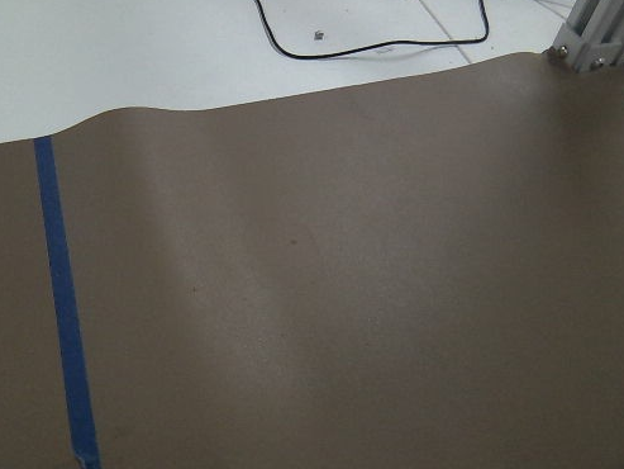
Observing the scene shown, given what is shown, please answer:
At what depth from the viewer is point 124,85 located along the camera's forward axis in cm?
55.0

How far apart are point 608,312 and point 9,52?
0.554 m

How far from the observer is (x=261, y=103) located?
390 mm

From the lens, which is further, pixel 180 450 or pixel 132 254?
pixel 132 254

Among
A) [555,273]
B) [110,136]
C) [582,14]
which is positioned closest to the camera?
[555,273]

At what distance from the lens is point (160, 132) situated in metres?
0.363

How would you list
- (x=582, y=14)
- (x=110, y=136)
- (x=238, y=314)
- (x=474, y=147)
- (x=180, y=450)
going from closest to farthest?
(x=180, y=450)
(x=238, y=314)
(x=110, y=136)
(x=474, y=147)
(x=582, y=14)

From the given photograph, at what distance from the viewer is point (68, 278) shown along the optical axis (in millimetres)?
295

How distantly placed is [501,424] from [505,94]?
9.58 inches

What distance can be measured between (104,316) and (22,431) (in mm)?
62

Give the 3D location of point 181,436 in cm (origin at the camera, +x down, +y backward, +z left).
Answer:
(8.8, -25.2, 5.7)

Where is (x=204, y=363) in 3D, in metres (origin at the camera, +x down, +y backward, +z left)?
(0.060, -0.274, 0.051)

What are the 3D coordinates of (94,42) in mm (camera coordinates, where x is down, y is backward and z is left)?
(-190, -584, 216)

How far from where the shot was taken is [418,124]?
39.2 centimetres

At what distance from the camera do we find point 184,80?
22.20 inches

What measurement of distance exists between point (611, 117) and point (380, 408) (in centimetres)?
28.1

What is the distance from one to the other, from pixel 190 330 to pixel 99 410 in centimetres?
5.4

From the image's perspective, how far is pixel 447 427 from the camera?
0.267 metres

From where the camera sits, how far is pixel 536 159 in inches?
15.08

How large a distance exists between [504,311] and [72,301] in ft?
0.719

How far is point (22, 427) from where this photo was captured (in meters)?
0.247

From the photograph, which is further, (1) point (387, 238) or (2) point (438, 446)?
(1) point (387, 238)
